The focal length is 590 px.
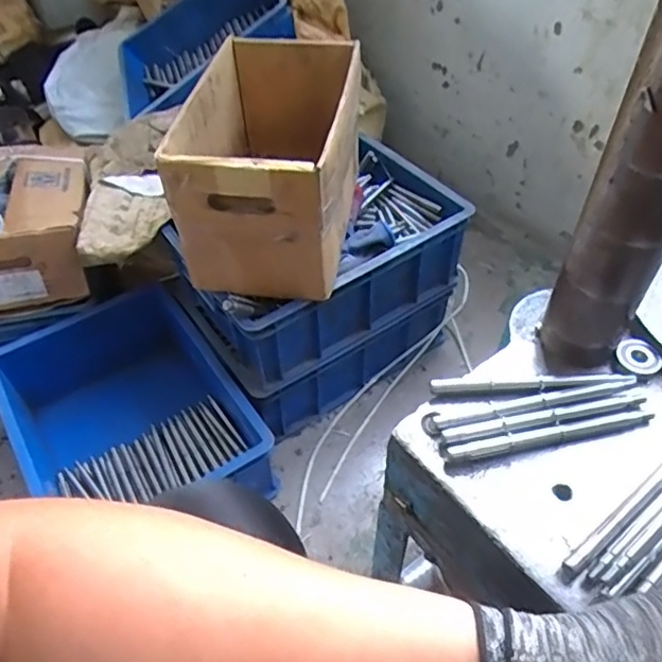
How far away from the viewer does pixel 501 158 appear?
4.009ft

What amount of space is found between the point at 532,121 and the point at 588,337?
796 millimetres

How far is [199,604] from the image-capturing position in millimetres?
271

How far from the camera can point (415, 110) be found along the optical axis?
1368 mm

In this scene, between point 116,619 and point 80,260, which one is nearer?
point 116,619

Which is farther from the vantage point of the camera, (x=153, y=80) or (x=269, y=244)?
(x=153, y=80)

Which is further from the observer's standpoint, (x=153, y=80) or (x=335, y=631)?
(x=153, y=80)

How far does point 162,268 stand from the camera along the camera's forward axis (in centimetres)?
99.2

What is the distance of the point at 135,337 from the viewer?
986mm

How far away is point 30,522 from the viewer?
0.295 metres

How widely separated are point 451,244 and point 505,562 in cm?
58.0

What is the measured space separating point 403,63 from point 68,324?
0.923 m

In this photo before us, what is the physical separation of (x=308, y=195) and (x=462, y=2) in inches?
28.93

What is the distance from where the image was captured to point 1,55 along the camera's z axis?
145.4 centimetres

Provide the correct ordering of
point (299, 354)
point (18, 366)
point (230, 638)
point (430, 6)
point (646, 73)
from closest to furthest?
point (230, 638), point (646, 73), point (299, 354), point (18, 366), point (430, 6)

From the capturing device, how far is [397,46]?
1343 mm

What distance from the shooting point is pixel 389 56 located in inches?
54.18

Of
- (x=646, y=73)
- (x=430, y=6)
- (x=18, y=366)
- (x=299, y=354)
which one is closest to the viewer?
(x=646, y=73)

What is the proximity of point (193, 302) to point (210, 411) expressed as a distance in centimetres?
18.1

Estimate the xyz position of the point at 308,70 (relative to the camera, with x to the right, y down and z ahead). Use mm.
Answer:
(-33, -374, 852)

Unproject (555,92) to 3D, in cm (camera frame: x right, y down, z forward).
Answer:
(40.1, -42.6, 106.2)

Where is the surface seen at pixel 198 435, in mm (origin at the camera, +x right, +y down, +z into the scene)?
(-201, 159, 902)

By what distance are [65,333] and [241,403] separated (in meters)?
0.344
